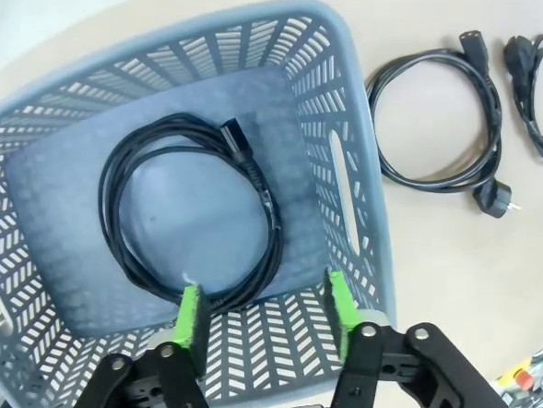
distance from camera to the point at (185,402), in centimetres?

7.6 centimetres.

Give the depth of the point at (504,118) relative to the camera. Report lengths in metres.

0.293 metres.

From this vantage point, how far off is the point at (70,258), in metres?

0.281 metres.

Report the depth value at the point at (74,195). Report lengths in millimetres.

267 millimetres.

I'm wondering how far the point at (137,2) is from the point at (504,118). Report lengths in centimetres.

38.1 centimetres.

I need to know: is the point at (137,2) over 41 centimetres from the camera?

Nope.

